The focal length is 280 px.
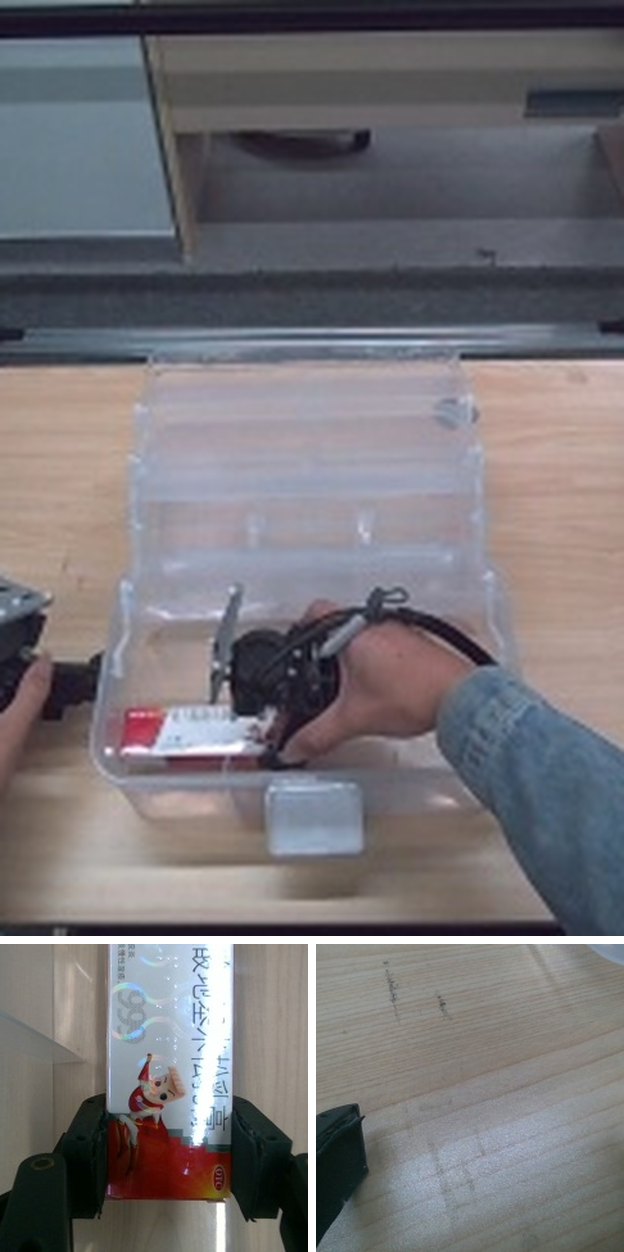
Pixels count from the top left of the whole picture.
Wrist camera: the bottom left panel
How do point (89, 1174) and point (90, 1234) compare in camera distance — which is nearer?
point (89, 1174)

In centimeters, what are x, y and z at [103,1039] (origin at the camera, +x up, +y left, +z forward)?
(2.9, 2.5, 13.5)

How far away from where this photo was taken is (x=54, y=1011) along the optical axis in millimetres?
134

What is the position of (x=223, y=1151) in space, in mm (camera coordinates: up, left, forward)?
(-17, -22, 89)

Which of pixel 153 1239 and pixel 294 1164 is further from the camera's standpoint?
pixel 153 1239

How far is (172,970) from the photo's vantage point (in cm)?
8.8

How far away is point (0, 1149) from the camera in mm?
135

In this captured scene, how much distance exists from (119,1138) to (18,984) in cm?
9.9

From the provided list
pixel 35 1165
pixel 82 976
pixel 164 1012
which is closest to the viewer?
pixel 35 1165

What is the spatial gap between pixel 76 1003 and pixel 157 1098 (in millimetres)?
76

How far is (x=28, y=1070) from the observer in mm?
135

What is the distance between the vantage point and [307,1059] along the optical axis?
136mm

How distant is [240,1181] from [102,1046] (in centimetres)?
8.8

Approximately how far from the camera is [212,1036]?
8.8 centimetres

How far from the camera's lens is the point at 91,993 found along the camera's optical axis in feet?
0.44

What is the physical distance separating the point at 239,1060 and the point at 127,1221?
0.10 metres

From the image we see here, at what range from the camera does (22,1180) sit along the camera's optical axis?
6.2 cm
